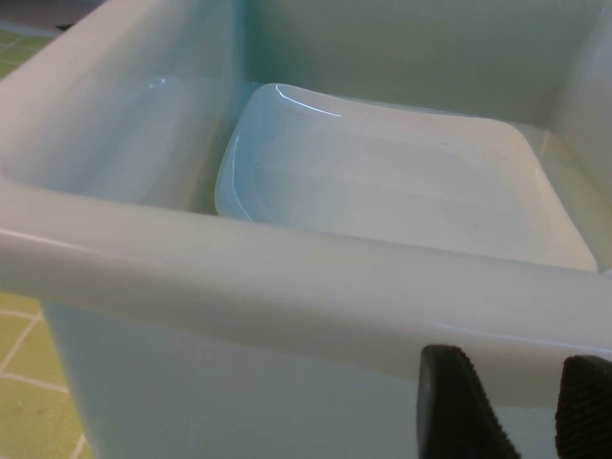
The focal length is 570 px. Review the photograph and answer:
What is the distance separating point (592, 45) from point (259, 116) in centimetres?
29.6

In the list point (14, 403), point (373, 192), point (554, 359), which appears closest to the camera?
point (554, 359)

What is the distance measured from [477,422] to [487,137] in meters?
0.43

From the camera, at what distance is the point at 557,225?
0.39 meters

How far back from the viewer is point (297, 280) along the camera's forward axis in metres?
0.13

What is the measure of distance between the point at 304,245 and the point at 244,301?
2.2 cm

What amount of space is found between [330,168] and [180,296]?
0.29m

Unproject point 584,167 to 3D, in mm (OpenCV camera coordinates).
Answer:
(232, -52, 483)

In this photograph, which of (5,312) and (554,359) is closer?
(554,359)

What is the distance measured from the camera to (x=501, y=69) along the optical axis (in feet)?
1.77

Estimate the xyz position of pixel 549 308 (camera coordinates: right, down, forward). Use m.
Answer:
(0.055, 0.018, 0.131)

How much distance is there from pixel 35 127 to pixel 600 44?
1.543 ft

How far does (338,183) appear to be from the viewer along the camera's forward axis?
0.40m

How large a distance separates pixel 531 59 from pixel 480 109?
0.204 ft

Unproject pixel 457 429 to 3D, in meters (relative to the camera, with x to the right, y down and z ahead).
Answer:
(0.022, 0.029, 0.083)

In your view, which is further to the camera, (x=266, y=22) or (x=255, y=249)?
(x=266, y=22)

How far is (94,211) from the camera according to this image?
14.0cm

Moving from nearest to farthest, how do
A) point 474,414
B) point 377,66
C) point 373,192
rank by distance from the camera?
point 474,414, point 373,192, point 377,66

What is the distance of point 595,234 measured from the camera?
42.2 cm

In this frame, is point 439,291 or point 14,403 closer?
point 439,291

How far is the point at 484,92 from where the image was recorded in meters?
0.55

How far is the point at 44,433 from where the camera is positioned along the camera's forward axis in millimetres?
254

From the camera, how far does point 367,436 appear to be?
18.7 centimetres
